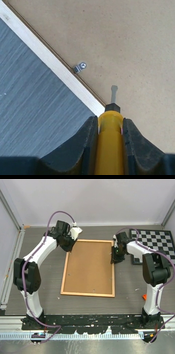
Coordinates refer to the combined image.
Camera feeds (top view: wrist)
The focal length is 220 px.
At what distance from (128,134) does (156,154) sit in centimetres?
2.7

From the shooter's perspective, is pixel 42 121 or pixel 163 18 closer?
pixel 163 18

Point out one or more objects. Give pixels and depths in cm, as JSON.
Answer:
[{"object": "small metal clip", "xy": [79, 67], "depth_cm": 25.9}, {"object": "yellow-handled screwdriver", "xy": [109, 165], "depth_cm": 9.3}]

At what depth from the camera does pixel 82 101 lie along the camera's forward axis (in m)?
0.27

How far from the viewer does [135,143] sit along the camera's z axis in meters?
0.09

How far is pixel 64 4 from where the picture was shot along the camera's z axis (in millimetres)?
246

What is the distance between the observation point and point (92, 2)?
0.785 feet

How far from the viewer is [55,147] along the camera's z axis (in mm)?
299

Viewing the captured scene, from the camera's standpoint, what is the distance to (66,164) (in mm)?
72

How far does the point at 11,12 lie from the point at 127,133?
21.2cm

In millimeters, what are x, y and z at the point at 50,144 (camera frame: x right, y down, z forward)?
(-49, 77, 300)

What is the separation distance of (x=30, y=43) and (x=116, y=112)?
0.16 metres

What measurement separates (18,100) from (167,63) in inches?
7.54

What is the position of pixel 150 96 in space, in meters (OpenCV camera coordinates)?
(0.074, 0.010, 0.249)

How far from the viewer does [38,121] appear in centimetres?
29.5

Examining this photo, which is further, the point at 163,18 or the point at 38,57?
the point at 38,57

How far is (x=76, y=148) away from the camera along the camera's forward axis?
0.09 metres

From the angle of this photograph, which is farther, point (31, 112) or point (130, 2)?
point (31, 112)
